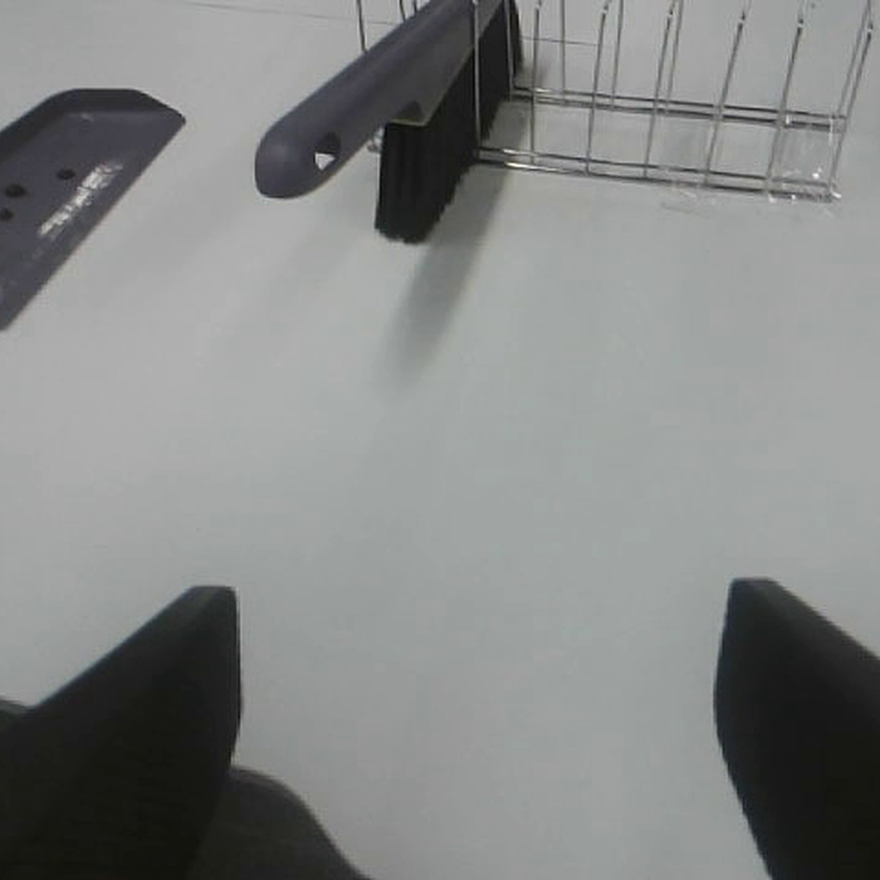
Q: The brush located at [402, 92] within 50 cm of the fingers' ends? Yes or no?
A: yes
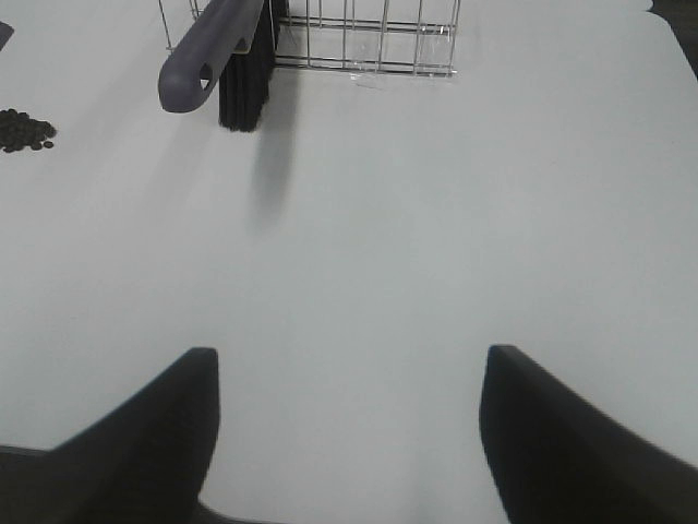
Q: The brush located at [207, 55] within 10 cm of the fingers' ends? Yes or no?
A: no
